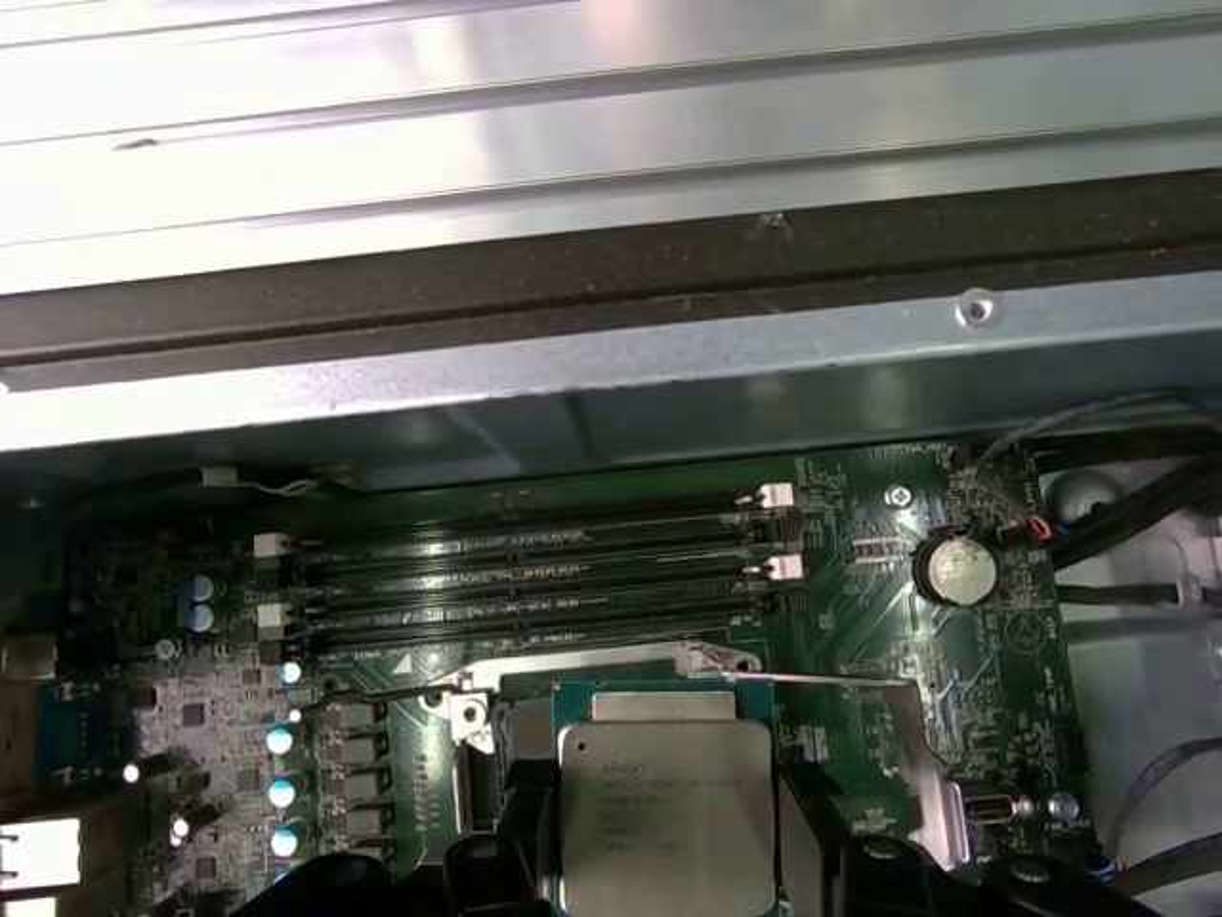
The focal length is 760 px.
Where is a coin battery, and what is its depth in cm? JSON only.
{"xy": [955, 566], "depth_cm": 22.2}
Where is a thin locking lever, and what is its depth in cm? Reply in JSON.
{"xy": [825, 677], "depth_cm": 22.4}
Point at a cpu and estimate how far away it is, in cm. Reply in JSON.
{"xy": [663, 812], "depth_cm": 14.8}
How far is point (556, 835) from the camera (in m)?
0.143
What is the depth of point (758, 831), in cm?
14.7
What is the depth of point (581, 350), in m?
0.086
